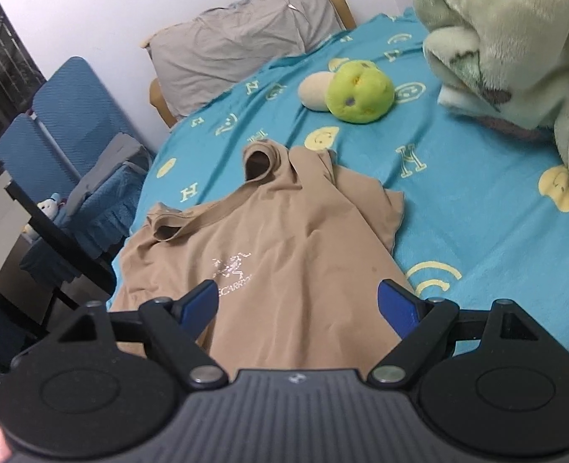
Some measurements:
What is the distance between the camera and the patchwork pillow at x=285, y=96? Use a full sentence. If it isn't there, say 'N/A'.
N/A
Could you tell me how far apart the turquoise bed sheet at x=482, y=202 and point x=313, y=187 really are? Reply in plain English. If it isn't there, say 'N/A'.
Straight-line distance, the turquoise bed sheet at x=482, y=202 to point x=313, y=187: 197 millimetres.
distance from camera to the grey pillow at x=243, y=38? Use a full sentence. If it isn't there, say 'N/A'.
From the lens, the grey pillow at x=243, y=38 is about 894 millimetres away.
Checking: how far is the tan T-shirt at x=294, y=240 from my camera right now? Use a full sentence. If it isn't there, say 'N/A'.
The distance between the lens and the tan T-shirt at x=294, y=240 is 345 millimetres.
